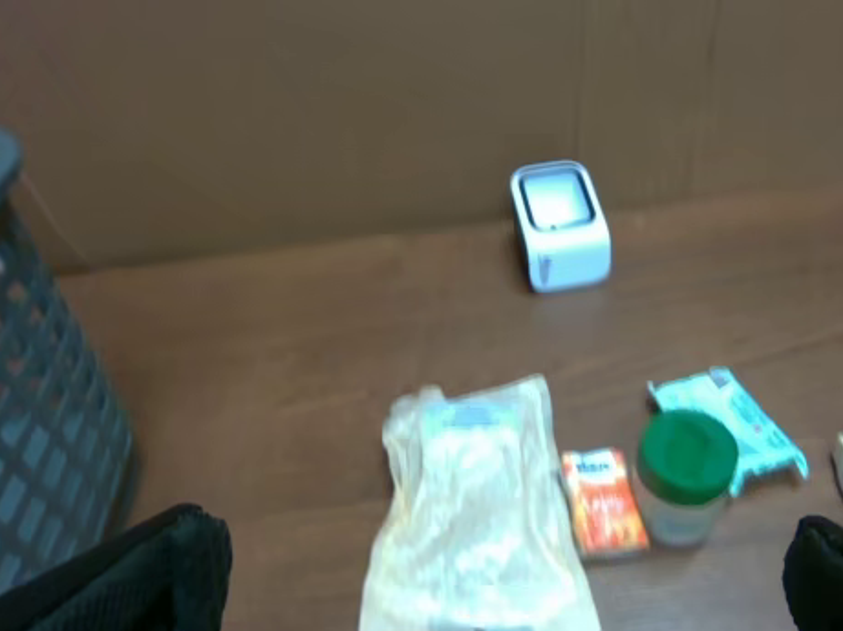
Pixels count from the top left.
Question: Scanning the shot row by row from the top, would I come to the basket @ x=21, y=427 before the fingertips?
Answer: yep

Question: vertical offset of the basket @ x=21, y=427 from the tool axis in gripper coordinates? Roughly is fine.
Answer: 13 centimeters down

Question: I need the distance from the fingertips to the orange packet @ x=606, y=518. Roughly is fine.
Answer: 36 centimeters

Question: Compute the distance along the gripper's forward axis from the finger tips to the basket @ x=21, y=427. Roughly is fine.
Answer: 22 centimeters

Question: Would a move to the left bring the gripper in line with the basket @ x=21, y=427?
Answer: yep

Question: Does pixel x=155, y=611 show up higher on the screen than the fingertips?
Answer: nope

